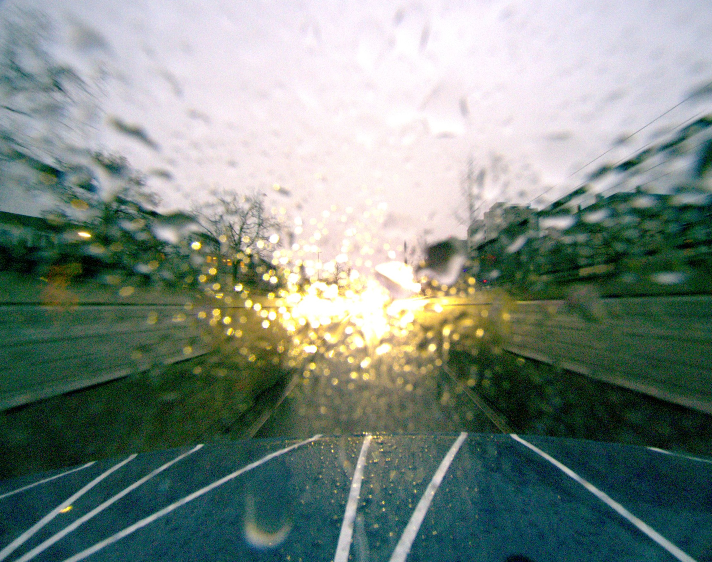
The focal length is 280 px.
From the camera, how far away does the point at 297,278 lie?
434 inches

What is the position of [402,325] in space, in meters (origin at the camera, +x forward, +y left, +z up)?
(14.11, -2.38, -2.25)

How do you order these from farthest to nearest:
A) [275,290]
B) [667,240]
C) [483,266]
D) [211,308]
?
[667,240]
[275,290]
[483,266]
[211,308]

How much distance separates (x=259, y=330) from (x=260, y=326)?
101 millimetres

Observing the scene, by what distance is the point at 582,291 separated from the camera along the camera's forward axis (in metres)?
46.9

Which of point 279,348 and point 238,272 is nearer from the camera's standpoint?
point 238,272

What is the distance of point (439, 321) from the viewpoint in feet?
28.8

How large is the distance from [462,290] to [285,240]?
36209 mm

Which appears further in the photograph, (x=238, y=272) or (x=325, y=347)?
(x=325, y=347)

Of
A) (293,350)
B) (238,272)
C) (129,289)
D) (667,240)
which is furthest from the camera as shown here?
(667,240)

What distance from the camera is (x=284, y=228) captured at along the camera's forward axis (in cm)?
3823

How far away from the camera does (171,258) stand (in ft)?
159

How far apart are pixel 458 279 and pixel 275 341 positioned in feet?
17.6

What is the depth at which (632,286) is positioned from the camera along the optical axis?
41220 millimetres

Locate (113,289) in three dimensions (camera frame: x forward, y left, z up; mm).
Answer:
(12784, 10504, -396)

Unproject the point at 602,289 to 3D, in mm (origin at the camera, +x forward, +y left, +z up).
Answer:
(42500, -38938, -1312)

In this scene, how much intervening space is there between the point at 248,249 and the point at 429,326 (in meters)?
34.5

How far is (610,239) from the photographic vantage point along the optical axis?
42.1m

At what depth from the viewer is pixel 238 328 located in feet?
19.3

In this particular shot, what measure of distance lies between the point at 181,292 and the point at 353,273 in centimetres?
2181

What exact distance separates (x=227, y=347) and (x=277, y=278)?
3927mm

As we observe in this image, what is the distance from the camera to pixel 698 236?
29488 millimetres
